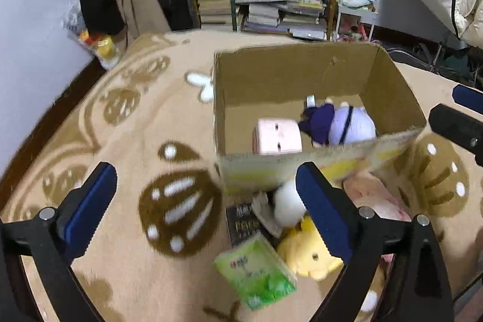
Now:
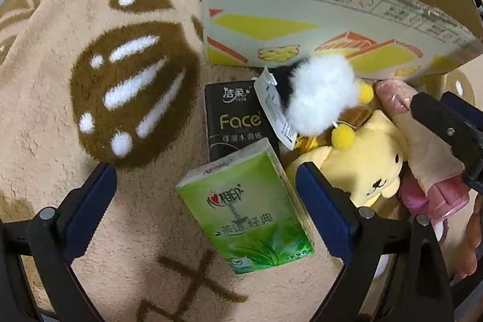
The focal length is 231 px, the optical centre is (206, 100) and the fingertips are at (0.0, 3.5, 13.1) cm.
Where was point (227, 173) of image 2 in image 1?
[240, 251]
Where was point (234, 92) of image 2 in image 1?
[243, 210]
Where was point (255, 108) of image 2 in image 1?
[255, 217]
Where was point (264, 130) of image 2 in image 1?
[261, 229]
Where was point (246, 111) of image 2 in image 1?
[250, 219]
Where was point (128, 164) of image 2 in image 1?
[182, 254]
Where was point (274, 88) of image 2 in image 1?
[265, 205]
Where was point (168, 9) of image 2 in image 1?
[198, 159]
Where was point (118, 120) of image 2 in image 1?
[174, 230]
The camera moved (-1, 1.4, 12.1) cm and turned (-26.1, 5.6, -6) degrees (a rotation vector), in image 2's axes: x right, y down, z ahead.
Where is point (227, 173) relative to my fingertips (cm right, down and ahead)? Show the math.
In image 1: (240, 251)
Lens distortion: too large to triangulate
Estimated depth ≈ 10.4 cm
Right of the camera = (x - centre x) × depth / focal length = (227 - 206) × 10.4 / 231 = 0.9 cm
Down from the camera = (y - centre y) × depth / focal length = (173 - 100) × 10.4 / 231 = 3.3 cm
Offset = (right, down, depth) - fingertips = (0.9, 3.3, 10.4) - (0.0, 3.5, 13.1) = (0.9, -0.2, -2.7) cm
Would the fingertips close on that exact spot? maybe
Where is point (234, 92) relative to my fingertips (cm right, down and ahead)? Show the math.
In image 1: (243, 210)
Lens distortion: too large to triangulate
Estimated depth ≈ 15.0 cm
Right of the camera = (x - centre x) × depth / focal length = (234 - 206) × 15.0 / 231 = 1.8 cm
Down from the camera = (y - centre y) × depth / focal length = (92 - 100) × 15.0 / 231 = -0.5 cm
Offset = (right, down, depth) - fingertips = (1.8, -0.5, 15.0) - (0.0, 3.5, 13.1) = (1.8, -4.0, 1.9) cm
Would the fingertips close on that exact spot? no
